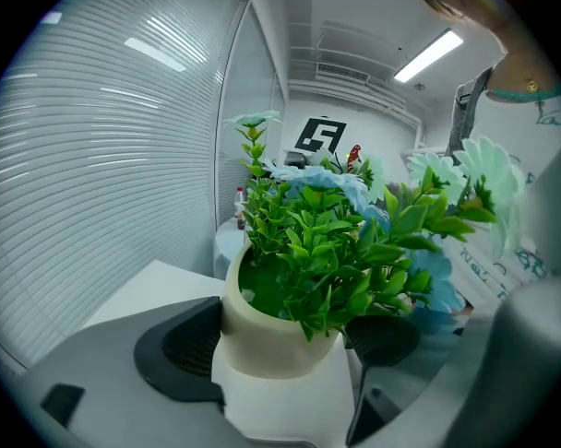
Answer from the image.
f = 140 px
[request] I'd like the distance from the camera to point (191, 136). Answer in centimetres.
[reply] ~53.5 cm.
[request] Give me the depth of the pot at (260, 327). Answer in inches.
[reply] ~2.4 in.
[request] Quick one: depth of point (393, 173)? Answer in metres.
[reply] ~2.574 m.
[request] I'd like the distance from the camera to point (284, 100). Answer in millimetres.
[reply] ~2125 mm.
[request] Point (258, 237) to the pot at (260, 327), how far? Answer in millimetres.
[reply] ~64 mm.
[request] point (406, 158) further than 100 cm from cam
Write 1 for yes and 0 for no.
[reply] 1
